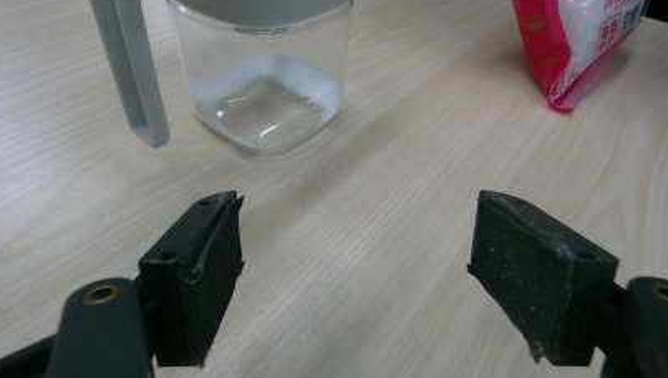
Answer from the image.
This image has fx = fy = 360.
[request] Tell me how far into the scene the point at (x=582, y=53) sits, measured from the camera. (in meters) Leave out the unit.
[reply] 0.231
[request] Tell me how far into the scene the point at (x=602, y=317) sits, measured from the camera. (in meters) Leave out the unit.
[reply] 0.066
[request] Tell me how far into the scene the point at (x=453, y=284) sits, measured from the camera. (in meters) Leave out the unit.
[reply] 0.145
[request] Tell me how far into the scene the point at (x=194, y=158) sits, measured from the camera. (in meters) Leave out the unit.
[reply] 0.182
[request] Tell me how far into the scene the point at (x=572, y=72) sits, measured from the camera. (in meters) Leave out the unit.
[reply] 0.237
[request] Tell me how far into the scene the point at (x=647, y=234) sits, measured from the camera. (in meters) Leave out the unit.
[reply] 0.172
